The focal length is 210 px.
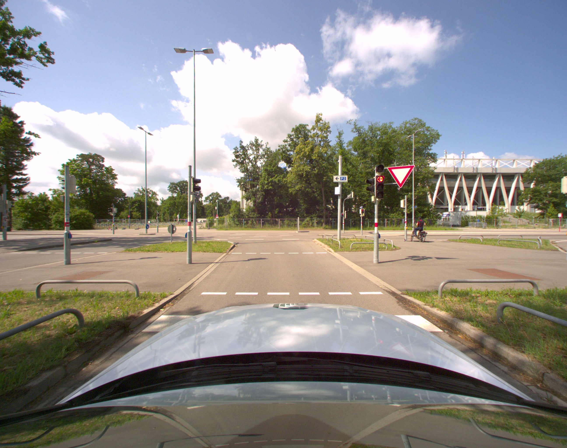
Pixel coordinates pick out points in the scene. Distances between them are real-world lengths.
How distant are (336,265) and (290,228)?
3428cm

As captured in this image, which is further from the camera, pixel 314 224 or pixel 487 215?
pixel 487 215

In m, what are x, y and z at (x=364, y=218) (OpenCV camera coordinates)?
(16.61, -0.87, 45.43)

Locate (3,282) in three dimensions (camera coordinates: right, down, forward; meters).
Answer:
(-7.17, 1.49, 5.36)

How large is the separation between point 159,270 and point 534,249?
17.2m

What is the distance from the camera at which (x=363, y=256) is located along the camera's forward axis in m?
9.16

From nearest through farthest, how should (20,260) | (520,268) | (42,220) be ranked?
(520,268)
(20,260)
(42,220)

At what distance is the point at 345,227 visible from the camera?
41.5m

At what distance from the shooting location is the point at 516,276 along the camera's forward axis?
568 cm

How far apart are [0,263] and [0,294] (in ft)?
20.4

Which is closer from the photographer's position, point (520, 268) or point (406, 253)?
point (520, 268)

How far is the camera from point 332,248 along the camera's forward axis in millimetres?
11191

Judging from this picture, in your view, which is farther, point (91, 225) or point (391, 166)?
point (91, 225)

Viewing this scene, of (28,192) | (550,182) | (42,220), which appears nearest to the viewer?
(42,220)

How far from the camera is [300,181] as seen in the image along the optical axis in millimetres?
37603

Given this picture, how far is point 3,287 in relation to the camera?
191 inches

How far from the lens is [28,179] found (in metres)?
43.8

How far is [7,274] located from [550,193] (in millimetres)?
102592

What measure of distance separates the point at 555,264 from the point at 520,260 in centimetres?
81

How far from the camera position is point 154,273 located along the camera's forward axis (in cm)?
609

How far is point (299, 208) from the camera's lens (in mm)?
43902

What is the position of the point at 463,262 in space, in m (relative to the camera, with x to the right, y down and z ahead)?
(6.15, 1.38, 7.42)

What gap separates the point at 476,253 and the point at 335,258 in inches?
252
